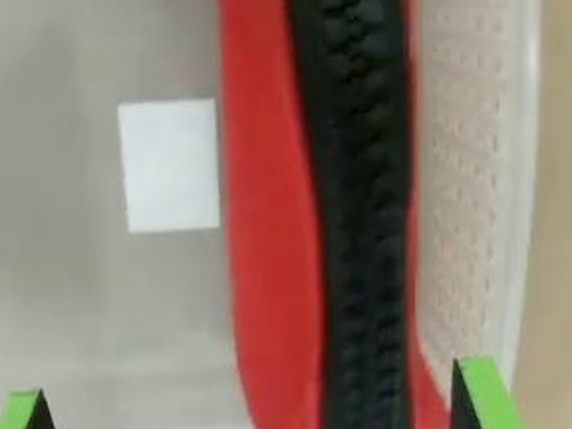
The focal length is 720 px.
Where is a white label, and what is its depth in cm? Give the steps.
Location: (167, 138)
Edges: (166, 101), (173, 232)
Span in the image = √((173 - 166)² + (232 - 101)²) = 131 px
True span ≈ 5.0 cm
Distance from the camera = focal length × true span / span in the image = 720 × 5.0 / 131 = 27.5 cm
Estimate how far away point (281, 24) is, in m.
0.160
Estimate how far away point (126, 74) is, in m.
0.258
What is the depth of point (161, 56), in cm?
25.6
